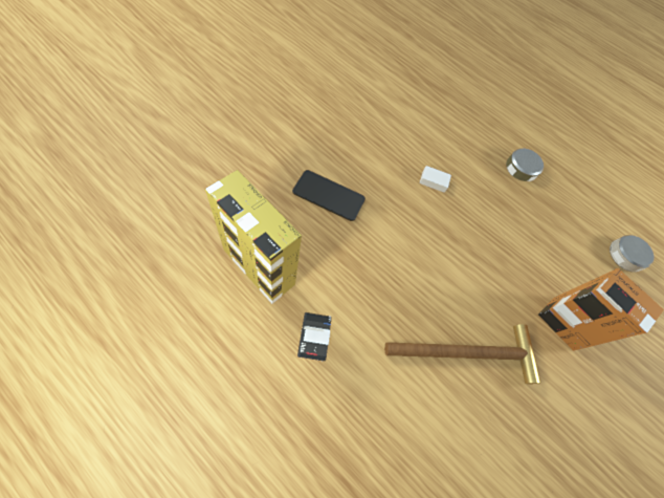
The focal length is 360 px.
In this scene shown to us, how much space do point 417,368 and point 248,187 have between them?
451 millimetres

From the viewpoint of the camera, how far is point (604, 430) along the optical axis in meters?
0.684

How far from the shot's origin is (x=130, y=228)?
73.1 centimetres

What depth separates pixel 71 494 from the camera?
0.538 metres

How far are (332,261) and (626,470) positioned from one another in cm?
66.2

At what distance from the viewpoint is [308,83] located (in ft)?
3.206

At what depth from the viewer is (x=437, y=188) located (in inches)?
34.39

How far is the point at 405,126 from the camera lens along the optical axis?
95.7 centimetres

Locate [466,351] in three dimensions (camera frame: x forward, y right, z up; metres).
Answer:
(0.688, 0.255, -0.195)

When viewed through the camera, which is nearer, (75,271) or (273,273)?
(273,273)

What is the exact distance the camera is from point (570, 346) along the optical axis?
0.744 meters

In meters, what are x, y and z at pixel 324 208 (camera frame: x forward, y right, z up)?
(0.808, -0.018, 0.091)

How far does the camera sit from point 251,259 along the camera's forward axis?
599 millimetres

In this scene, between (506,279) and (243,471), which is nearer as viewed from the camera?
(243,471)

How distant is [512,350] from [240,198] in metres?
0.580

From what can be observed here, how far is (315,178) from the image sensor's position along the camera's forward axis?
835 mm

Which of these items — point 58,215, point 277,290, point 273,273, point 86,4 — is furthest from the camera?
point 86,4

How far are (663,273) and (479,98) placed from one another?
641mm

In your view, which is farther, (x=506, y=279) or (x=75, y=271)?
(x=506, y=279)

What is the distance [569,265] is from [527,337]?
0.794ft

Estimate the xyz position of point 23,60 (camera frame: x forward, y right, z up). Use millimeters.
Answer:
(879, -745, 456)

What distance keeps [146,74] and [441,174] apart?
775 mm

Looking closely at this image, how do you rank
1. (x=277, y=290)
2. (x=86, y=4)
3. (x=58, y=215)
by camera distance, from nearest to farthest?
(x=277, y=290)
(x=58, y=215)
(x=86, y=4)
